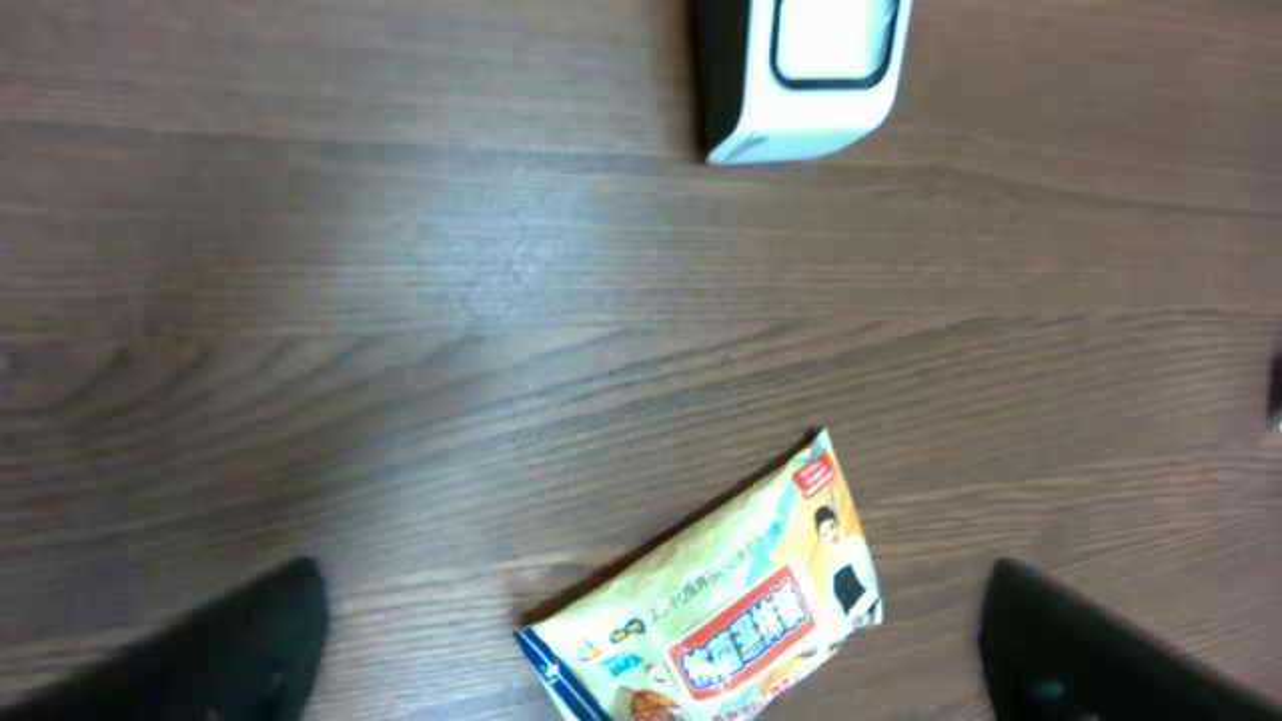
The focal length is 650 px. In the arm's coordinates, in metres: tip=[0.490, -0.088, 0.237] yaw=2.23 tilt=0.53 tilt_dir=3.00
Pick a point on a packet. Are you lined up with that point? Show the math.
Packet: at (724, 617)
Spot straight below the gripper: (446, 386)
Offset right in the image ≈ 0.140 m
Offset up in the image ≈ -0.130 m
Image right, in the arm's axes = (cos(yaw), sin(yaw)) = (cos(2.23), sin(2.23)) = (-0.612, 0.790)
Image up, in the arm's axes = (-sin(yaw), cos(yaw)) = (-0.790, -0.612)
Move = offset right · image right + offset up · image up = 0.140 · (-0.612, 0.790) + (-0.130) · (-0.790, -0.612) = (0.017, 0.190) m
Goal = tip + move = (0.490, -0.088) + (0.017, 0.190) = (0.507, 0.102) m
Distance to move = √(0.017² + 0.190²) = 0.191 m
Lined up (within 0.02 m)? 0.191 ≥ 0.02, so no
